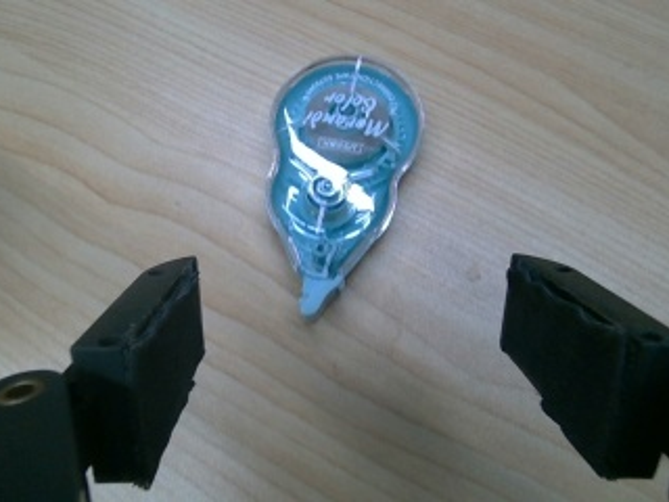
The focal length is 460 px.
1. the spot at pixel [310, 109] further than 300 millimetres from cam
no
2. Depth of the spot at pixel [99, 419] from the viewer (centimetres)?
6.4
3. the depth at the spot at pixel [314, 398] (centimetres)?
13.2
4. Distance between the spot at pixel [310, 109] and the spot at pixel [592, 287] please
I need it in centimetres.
10.0
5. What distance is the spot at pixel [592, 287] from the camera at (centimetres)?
8.2
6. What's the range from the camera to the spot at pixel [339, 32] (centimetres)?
18.0
